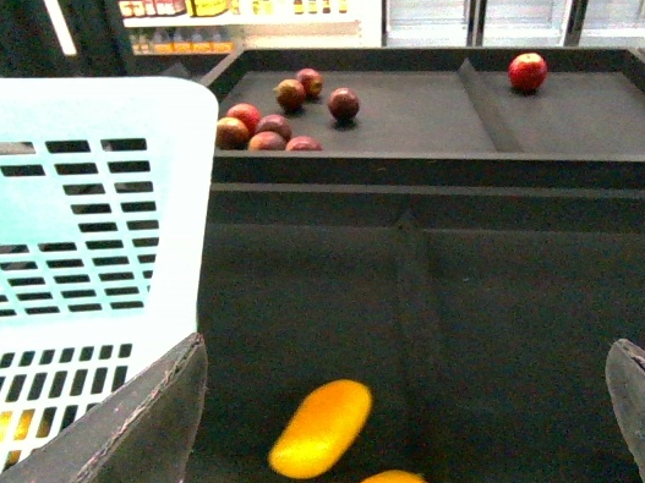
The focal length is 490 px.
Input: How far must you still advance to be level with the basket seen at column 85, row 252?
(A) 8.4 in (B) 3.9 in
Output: A
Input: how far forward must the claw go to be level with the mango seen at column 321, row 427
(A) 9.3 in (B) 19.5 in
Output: A
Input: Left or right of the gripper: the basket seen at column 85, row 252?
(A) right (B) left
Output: B
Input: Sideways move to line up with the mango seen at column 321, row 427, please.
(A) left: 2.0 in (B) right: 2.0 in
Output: A
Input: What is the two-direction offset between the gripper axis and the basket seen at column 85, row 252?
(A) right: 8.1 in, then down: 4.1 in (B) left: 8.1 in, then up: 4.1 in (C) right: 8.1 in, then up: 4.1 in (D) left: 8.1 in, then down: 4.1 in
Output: D
